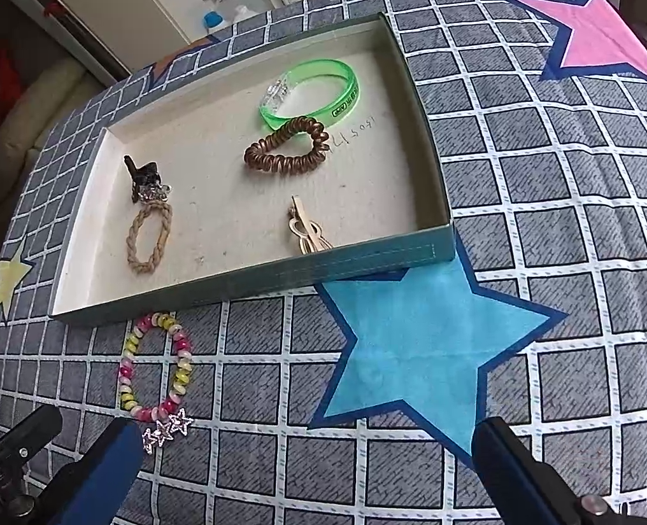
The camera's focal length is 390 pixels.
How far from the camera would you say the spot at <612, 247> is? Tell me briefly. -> In camera coordinates, the spot at <612, 247> has a depth of 170 mm.
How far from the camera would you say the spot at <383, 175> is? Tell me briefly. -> From where the picture was taken, the spot at <383, 175> is about 234 mm away.
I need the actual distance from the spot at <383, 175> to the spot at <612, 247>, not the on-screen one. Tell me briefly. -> The straight-line distance between the spot at <383, 175> and the spot at <612, 247> is 142 mm.
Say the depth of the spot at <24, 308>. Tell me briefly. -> Along the camera's viewing axis, the spot at <24, 308> is 330 mm out.
